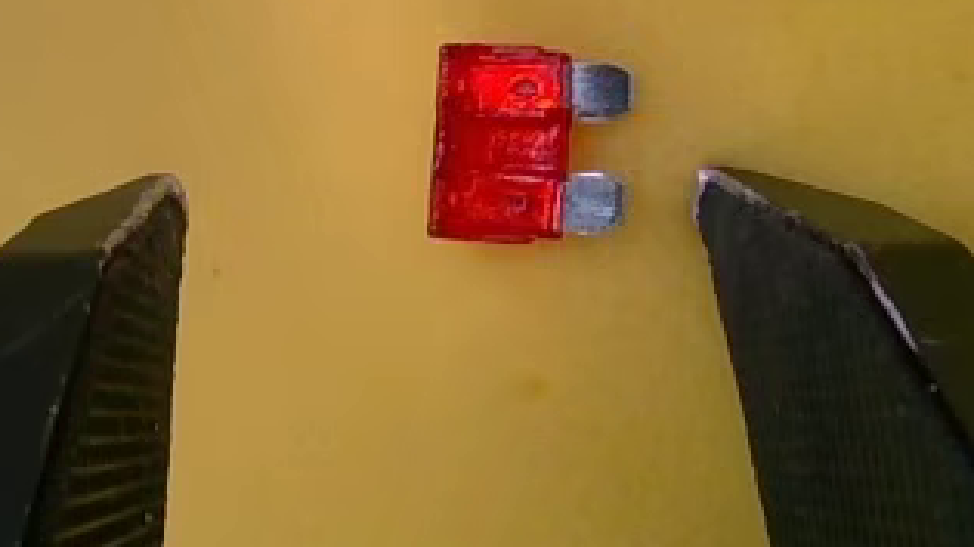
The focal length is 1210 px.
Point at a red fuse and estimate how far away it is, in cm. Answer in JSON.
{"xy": [511, 103], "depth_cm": 11.1}
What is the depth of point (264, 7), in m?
0.141
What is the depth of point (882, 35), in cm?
9.4
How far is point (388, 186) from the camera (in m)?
0.125
